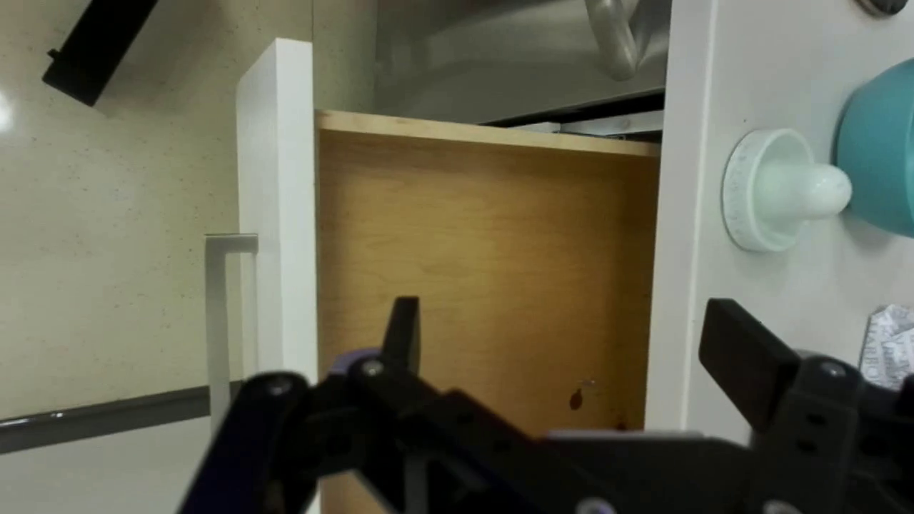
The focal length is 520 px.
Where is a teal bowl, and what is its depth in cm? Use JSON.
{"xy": [874, 155], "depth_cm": 46.2}
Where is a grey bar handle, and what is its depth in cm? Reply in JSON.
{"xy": [223, 243], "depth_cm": 34.1}
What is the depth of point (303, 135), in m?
0.308
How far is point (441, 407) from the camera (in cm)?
9.4
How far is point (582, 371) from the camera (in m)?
0.603
